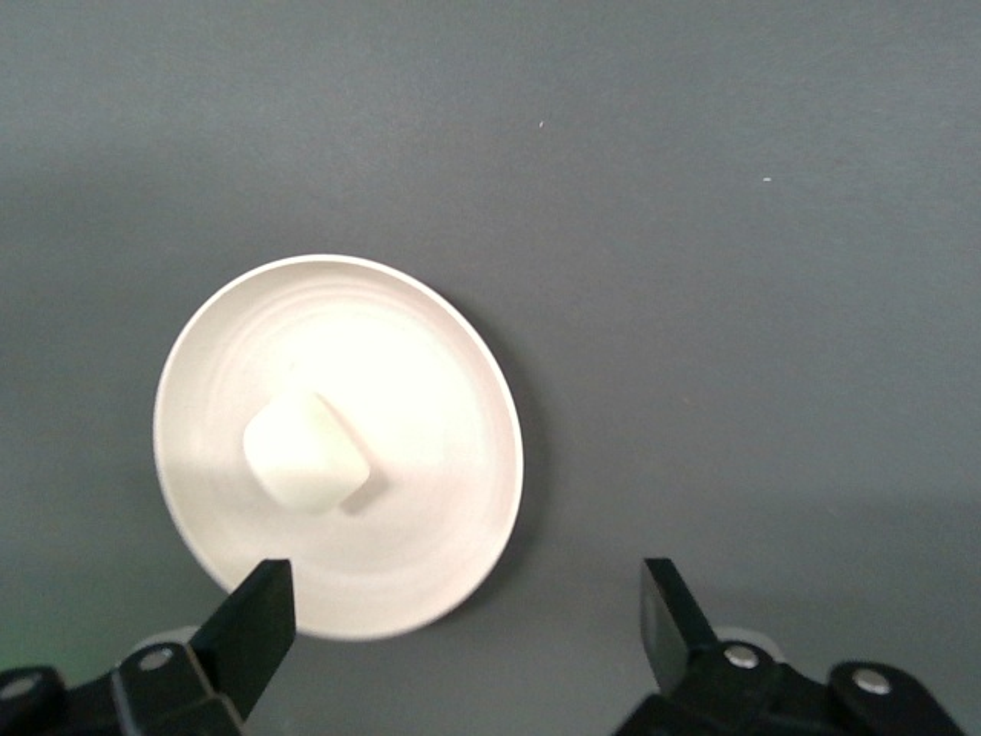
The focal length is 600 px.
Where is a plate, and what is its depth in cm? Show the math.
Location: (345, 330)
Opposite edges: (172, 351), (508, 539)
Size in pixels = sqrt((508 - 172)**2 + (539 - 351)**2) = 385 px
Actual size ~ 19.7 cm
Depth = focal length * actual size / size in pixels = 600 * 19.7 / 385 = 30.7 cm
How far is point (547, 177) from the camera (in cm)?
28.9
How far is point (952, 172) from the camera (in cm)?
26.1
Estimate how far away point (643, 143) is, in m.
0.280
